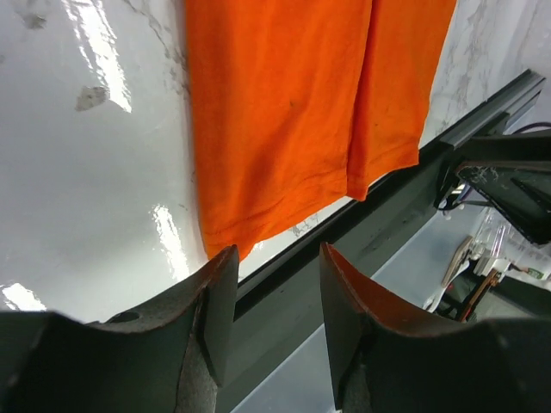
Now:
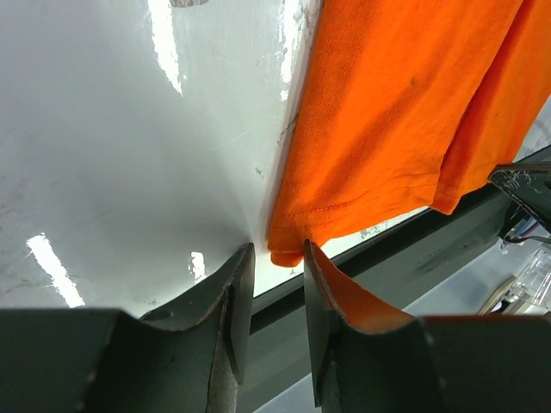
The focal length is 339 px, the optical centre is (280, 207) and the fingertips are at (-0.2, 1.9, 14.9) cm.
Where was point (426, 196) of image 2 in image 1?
[339, 189]
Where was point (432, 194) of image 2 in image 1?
[344, 185]
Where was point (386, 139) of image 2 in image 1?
[284, 153]
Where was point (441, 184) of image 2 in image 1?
[350, 176]
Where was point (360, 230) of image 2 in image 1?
[286, 229]
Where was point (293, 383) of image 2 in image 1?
[275, 366]
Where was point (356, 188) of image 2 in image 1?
[270, 197]
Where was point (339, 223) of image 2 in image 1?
[264, 228]
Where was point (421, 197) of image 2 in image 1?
[334, 190]
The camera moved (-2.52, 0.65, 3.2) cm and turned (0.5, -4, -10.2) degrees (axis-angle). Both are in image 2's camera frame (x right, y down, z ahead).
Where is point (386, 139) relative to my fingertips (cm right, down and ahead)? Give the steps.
Same point in image 1: (284, 153)
Lens distortion: small
Without the rotation = (284, 153) rotated by (-0.5, 4, 10.2) degrees = (317, 159)
Shift in x = 317 - 386 = -69 px
Pixels from centre = 317 - 280 = 37 px
Depth = (focal length × move right - pixels from centre × move ahead) / shift = (339 × (-2.52) - 37 × 3.2) / (-69) = (-854.28 - 118.4) / (-69) = -972.68 / (-69) = 14.1 cm
Right of the camera = (x - centre x) × depth / focal length = (386 - 280) × 14.1 / 339 = 4.4 cm
Down from the camera = (y - centre y) × depth / focal length = (139 - 207) × 14.1 / 339 = -2.8 cm
Offset = (right, down, depth) - fingertips = (4.4, -2.8, 14.1) - (-0.2, 1.9, 14.9) = (4.6, -4.7, -0.8) cm
If I closed now, would that point be between the fingertips? no
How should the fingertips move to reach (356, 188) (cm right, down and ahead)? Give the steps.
Same point in image 1: (270, 197)
Lens distortion: small
Without the rotation = (270, 197) rotated by (-0.5, 4, 10.2) degrees = (295, 200)
Shift in x = 295 - 356 = -61 px
Pixels from centre = 295 - 280 = 15 px
Depth = (focal length × move right - pixels from centre × move ahead) / shift = (339 × (-2.52) - 15 × 3.2) / (-61) = (-854.28 - 48) / (-61) = -902.28 / (-61) = 14.8 cm
Right of the camera = (x - centre x) × depth / focal length = (356 - 280) × 14.8 / 339 = 3.3 cm
Down from the camera = (y - centre y) × depth / focal length = (188 - 207) × 14.8 / 339 = -0.8 cm
Offset = (right, down, depth) - fingertips = (3.3, -0.8, 14.8) - (-0.2, 1.9, 14.9) = (3.5, -2.7, -0.1) cm
If I closed now, would that point be between the fingertips? no
